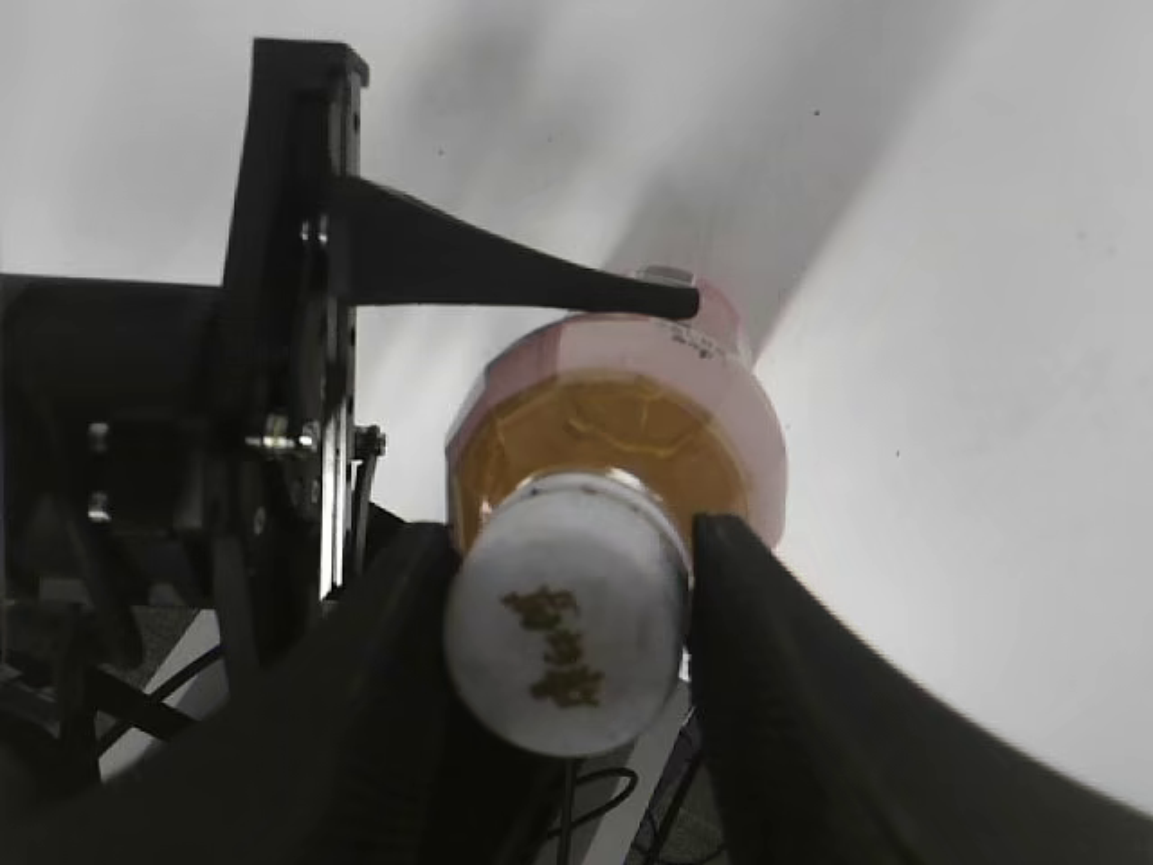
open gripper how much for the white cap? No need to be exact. Just about 3 cm.
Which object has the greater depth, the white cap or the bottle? The farther one is the bottle.
